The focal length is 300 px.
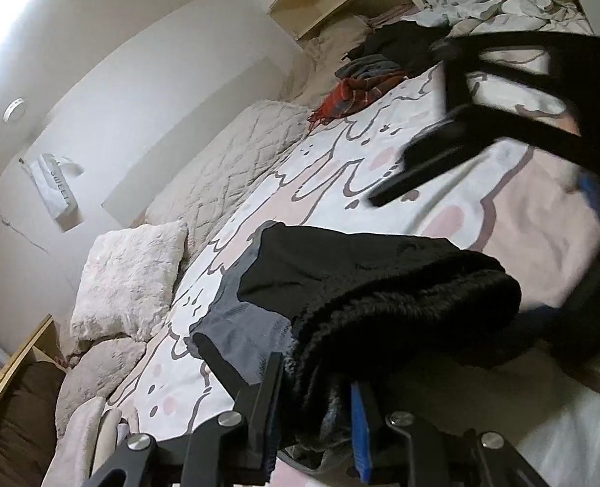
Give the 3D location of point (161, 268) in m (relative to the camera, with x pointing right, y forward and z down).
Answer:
(-0.377, 0.761, 0.059)

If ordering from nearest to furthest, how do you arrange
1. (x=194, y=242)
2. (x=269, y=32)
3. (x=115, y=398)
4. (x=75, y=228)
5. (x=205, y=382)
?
(x=205, y=382)
(x=115, y=398)
(x=194, y=242)
(x=75, y=228)
(x=269, y=32)

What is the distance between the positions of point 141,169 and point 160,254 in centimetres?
65.8

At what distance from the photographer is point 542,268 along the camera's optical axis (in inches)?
5.83

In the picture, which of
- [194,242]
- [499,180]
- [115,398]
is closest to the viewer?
[499,180]

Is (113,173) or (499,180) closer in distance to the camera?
(499,180)

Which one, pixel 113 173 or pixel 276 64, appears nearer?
pixel 113 173

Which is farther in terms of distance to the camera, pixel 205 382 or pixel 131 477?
pixel 205 382

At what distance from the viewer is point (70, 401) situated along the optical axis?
1.786ft

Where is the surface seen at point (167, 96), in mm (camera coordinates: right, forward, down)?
(-635, 1232, -727)

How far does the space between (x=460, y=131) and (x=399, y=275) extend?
0.213ft

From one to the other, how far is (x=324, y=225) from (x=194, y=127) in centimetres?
118.1

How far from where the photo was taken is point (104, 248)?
78.1 cm

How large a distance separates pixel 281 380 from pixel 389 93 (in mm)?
800

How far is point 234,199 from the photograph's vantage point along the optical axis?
0.90 meters

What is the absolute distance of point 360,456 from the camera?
0.06m

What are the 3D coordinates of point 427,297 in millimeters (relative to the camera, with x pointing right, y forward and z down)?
(51, 111, 20)

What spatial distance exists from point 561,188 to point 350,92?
67.8 centimetres

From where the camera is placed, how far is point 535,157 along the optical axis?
0.696ft

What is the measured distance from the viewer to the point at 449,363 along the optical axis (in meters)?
0.15

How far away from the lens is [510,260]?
0.17m

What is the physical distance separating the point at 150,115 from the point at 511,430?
1540 mm

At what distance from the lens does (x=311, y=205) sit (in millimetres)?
505
